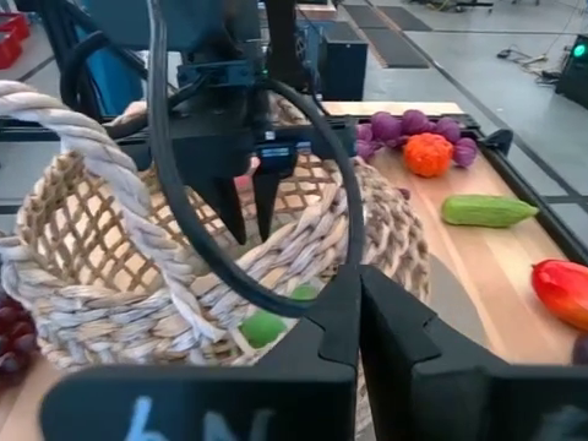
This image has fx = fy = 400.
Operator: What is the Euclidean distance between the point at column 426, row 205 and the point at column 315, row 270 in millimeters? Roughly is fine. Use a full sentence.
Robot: The segment joining the point at column 426, row 205 and the point at column 315, row 270 has a length of 446 mm.
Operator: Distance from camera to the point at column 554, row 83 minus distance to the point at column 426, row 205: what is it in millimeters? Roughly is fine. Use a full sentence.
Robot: The depth of the point at column 554, row 83 minus the depth of the point at column 426, row 205 comes out to 2907 mm.
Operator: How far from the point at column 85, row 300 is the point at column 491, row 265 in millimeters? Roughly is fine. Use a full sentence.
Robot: The point at column 491, row 265 and the point at column 85, row 300 are 466 mm apart.
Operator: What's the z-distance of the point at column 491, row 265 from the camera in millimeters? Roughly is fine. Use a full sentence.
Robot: From the lens, the point at column 491, row 265 is about 497 mm away.
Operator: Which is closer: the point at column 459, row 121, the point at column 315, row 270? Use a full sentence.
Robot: Comparing how far the point at column 459, row 121 and the point at column 315, row 270 are from the camera, the nearer is the point at column 315, row 270.
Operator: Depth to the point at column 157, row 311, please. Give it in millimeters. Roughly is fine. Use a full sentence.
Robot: From the viewpoint of this photo, the point at column 157, row 311 is 201 mm away.
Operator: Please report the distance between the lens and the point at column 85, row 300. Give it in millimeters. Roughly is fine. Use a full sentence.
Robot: The point at column 85, row 300 is at a depth of 205 mm.
